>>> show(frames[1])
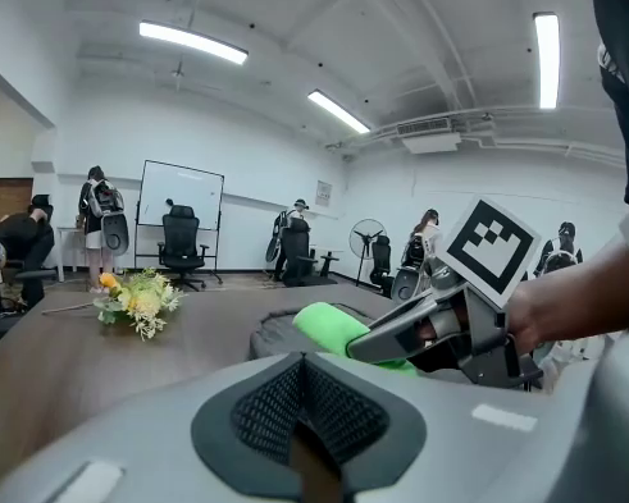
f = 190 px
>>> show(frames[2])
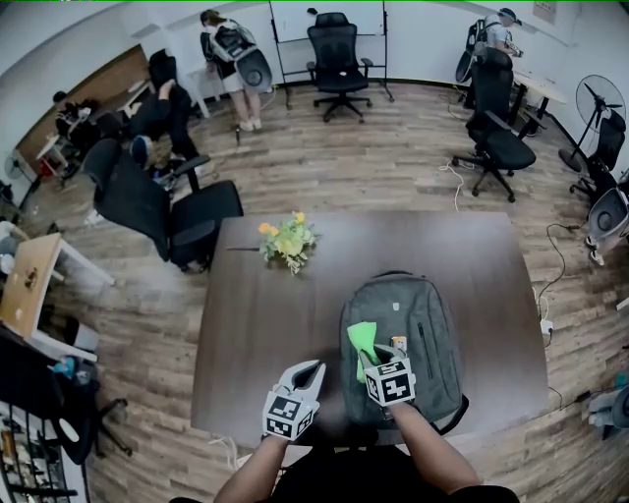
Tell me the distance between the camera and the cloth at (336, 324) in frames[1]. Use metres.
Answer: about 0.20 m
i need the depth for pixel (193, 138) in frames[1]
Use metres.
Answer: about 2.45 m
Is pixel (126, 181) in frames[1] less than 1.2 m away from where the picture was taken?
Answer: nope
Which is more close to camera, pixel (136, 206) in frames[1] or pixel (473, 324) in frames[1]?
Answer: pixel (473, 324) in frames[1]
